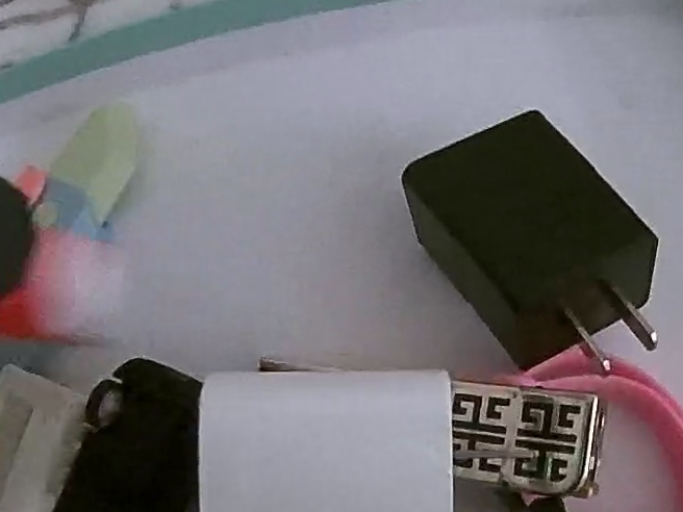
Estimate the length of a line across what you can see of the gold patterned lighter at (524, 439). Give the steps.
Real span ≈ 2.1 cm
Endpoints: (519, 494), (529, 387)
Span in the image = sqrt((529 - 519)^2 + (494 - 387)^2) = 107 px
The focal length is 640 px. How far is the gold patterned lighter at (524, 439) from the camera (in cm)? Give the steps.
Depth = focal length * real span / span in the image = 640 * 2.1 / 107 = 12.6 cm
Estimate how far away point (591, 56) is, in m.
0.19
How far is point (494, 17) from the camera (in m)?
0.19
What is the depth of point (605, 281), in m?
0.13
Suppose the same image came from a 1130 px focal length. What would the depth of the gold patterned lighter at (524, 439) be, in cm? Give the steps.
Depth = focal length * real span / span in the image = 1130 * 2.1 / 107 = 22.2 cm
